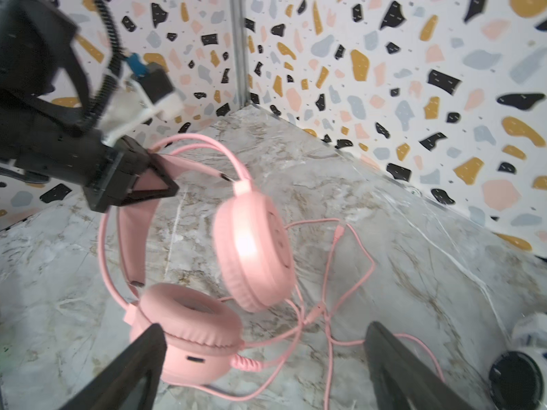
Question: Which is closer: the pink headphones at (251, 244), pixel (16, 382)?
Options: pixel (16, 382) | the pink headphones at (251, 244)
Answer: the pink headphones at (251, 244)

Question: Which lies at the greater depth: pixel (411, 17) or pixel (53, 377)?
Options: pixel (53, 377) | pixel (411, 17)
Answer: pixel (411, 17)

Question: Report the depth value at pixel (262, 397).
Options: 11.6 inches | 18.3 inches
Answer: 11.6 inches

